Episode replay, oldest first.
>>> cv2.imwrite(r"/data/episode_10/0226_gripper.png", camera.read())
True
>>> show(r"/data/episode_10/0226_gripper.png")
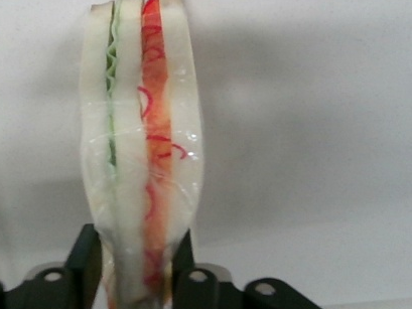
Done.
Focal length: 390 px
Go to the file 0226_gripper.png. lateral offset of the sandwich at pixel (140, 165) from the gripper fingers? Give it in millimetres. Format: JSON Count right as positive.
{"right_mm": 3}

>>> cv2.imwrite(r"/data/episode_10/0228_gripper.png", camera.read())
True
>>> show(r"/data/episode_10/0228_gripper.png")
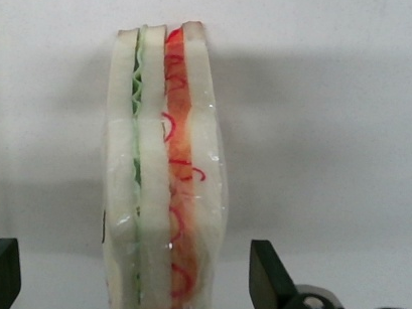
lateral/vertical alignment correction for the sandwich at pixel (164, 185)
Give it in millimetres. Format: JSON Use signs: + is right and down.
{"right_mm": 11, "down_mm": -27}

